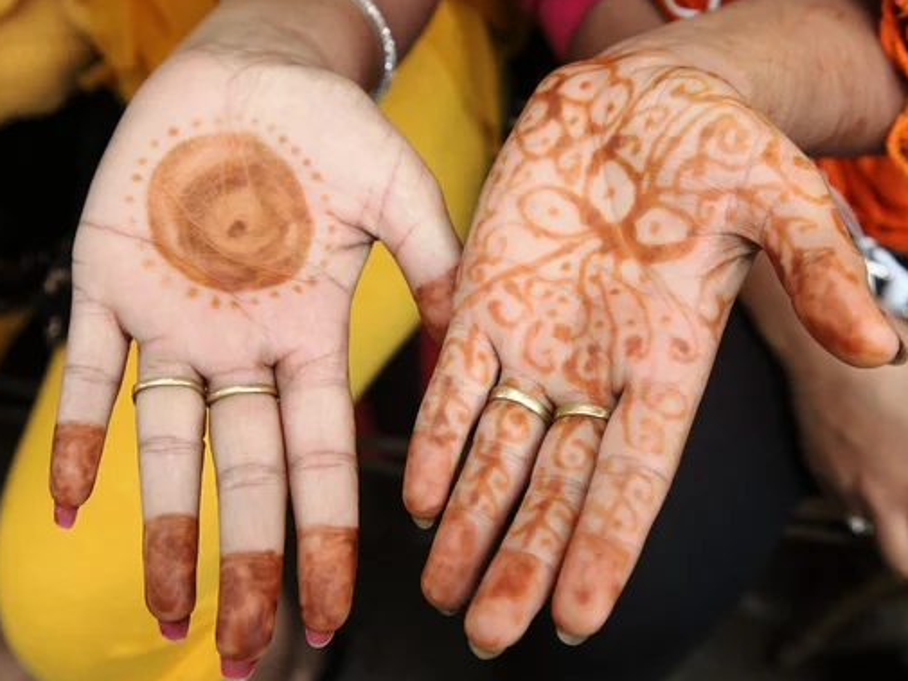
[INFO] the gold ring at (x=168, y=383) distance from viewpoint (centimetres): 34.3
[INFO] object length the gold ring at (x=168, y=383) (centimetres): 1.9
